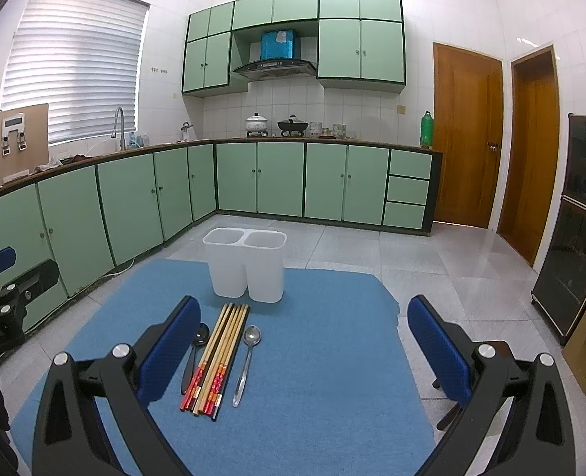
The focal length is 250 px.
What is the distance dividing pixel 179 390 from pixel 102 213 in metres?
1.440

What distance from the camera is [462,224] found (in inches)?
93.12

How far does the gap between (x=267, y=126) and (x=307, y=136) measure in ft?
1.884

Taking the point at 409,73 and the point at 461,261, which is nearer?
the point at 461,261

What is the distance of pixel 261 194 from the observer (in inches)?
93.58

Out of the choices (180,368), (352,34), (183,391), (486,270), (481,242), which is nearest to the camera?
(183,391)

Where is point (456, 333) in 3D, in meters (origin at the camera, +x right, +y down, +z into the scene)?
(0.061, 0.037, 0.075)

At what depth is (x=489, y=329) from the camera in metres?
0.941

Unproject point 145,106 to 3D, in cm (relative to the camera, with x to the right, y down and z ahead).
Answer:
(-143.9, -124.4, 188.1)

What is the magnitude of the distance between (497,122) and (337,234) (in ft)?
7.161

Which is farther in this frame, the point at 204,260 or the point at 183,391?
the point at 204,260

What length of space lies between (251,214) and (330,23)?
2.022 metres

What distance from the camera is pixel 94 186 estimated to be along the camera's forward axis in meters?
1.126

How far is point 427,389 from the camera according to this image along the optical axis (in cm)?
71.2

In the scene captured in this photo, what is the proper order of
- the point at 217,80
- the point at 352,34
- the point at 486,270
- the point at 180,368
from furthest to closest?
the point at 217,80, the point at 352,34, the point at 486,270, the point at 180,368

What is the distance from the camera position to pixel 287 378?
31.3 centimetres

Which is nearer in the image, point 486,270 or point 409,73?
point 486,270

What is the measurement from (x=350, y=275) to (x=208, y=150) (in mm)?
2146

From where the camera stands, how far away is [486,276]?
4.585 ft

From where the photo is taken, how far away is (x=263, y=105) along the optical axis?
2.521 m

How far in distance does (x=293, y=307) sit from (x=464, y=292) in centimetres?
134.1

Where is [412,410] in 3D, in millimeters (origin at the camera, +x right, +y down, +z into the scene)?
(152, 229, 245)

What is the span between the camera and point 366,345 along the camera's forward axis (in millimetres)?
370
